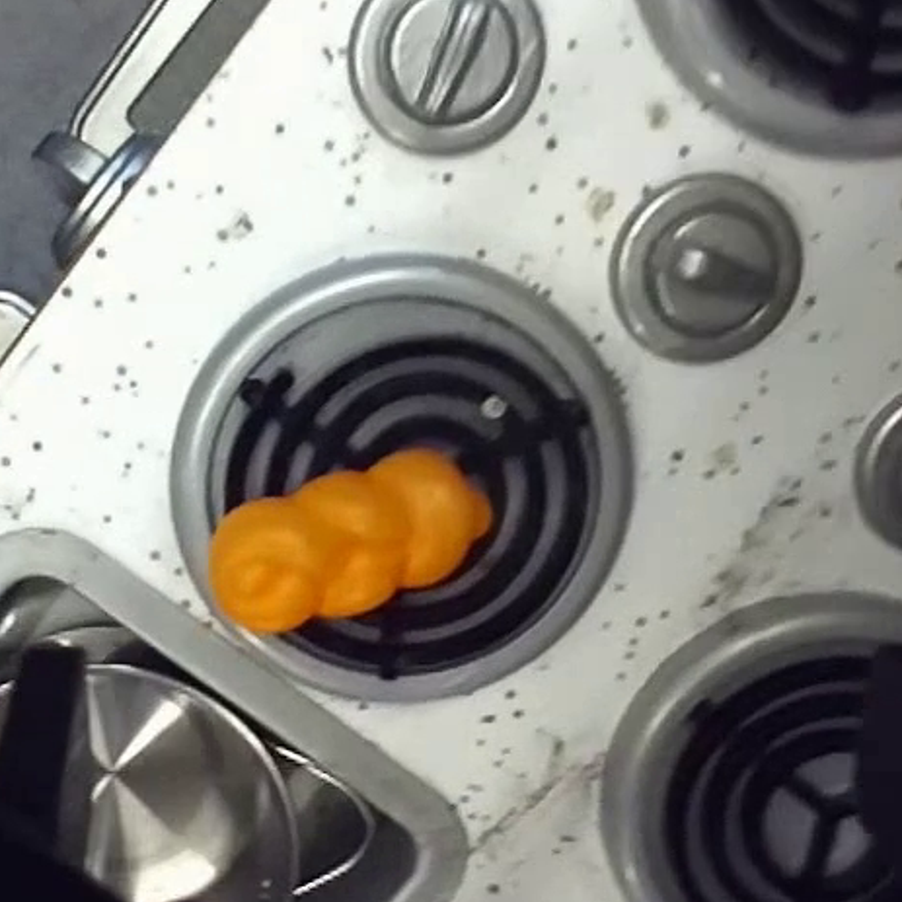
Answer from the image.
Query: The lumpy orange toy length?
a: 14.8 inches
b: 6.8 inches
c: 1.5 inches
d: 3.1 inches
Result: d
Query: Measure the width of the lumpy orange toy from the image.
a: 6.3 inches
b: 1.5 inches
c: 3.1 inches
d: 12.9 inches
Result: b
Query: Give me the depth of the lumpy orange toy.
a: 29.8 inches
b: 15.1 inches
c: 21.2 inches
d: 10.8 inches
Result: b
